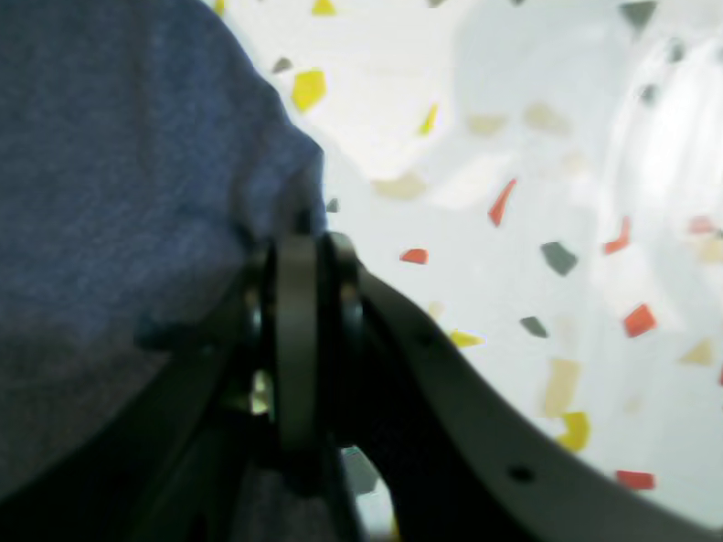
the spot at 692,2 depth - 0.135 m.
measured depth of the spot at 388,266 - 0.145 m.
range to the spot at 611,393 - 0.143 m.
the spot at 341,196 camera distance - 0.145 m.
